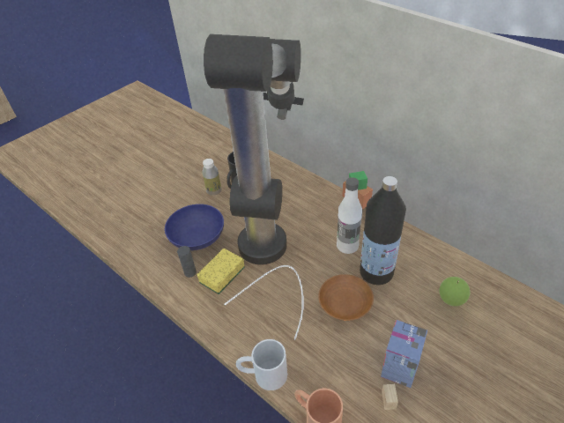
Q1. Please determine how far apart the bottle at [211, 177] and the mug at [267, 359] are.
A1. 57.8 cm

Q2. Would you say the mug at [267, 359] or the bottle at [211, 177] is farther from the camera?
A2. the bottle

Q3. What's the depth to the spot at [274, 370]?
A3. 94.1 cm

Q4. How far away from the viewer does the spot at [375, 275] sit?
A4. 114.8 cm

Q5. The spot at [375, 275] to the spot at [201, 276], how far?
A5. 43.2 cm

